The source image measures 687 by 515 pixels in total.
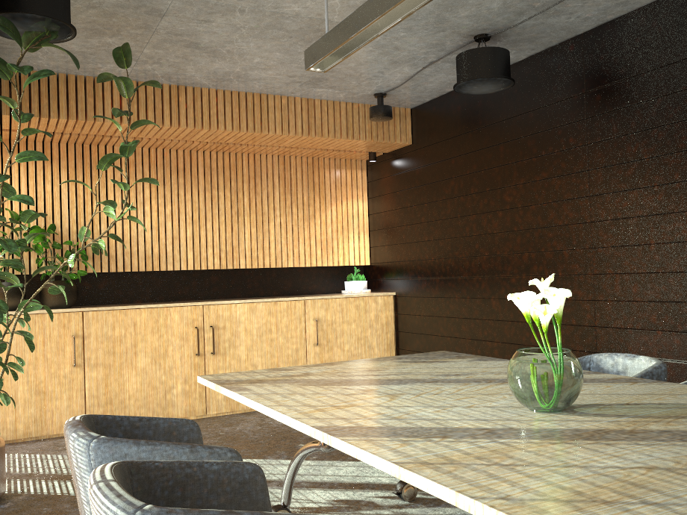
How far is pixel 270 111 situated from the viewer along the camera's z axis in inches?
282

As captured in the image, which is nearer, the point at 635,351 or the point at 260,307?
the point at 635,351

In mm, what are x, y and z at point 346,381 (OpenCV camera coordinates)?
(14, 668, 3575)

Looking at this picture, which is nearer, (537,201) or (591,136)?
(591,136)

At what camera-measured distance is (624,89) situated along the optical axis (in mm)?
5259

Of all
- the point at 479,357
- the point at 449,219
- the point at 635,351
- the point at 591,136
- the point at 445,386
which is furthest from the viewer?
the point at 449,219

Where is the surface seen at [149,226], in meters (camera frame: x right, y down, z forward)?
(-2.24, -0.36, 7.65)

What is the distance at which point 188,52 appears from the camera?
5.79m

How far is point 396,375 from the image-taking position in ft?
12.1

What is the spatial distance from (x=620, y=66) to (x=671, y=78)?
50 cm

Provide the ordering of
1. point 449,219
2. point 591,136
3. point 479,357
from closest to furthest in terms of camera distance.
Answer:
point 479,357, point 591,136, point 449,219

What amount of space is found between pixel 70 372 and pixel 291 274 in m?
3.02

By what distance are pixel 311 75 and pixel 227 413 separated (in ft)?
12.3

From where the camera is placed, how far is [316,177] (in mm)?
8649

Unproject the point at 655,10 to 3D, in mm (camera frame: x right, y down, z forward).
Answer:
(2352, -1867, 5000)

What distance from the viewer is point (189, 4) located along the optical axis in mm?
4783

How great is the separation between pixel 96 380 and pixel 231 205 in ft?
8.57

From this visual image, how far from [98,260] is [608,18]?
18.4ft

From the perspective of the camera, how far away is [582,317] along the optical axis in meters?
5.68

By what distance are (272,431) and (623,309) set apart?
135 inches

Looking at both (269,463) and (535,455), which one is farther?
(269,463)

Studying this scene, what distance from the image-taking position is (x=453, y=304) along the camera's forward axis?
7.31 m

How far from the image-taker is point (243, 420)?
704cm
